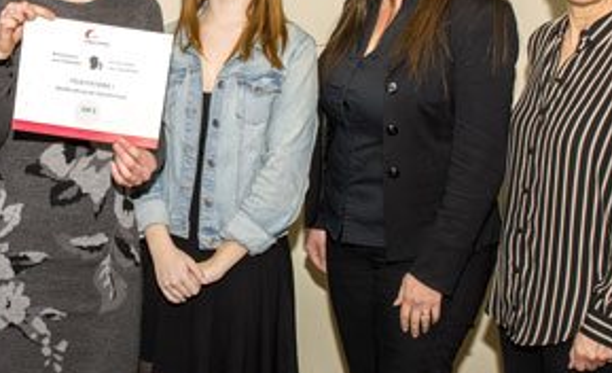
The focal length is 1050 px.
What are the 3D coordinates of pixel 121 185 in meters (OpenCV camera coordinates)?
(-0.39, 0.00, 2.21)

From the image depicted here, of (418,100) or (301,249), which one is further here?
(301,249)

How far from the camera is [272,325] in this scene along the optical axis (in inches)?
94.2

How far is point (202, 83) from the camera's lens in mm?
2358

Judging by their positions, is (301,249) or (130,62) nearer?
(130,62)

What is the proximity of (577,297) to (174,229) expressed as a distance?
88 centimetres

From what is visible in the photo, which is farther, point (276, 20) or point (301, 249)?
point (301, 249)

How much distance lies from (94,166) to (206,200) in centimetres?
27

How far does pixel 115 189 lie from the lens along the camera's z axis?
2247 mm

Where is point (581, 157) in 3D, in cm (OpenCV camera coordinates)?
(56, -6, 222)

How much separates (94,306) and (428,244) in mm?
744

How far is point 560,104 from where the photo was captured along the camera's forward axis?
2274 millimetres

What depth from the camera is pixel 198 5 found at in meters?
2.44

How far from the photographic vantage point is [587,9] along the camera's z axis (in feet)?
7.64

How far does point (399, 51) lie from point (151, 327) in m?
0.84

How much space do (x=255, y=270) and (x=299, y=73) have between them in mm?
454

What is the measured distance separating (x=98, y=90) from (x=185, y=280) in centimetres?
48

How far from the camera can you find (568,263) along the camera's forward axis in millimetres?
2261

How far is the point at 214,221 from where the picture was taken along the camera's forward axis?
2353 millimetres

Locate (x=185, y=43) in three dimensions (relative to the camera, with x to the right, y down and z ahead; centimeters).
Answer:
(-28, -33, 238)

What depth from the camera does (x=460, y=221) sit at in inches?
91.7
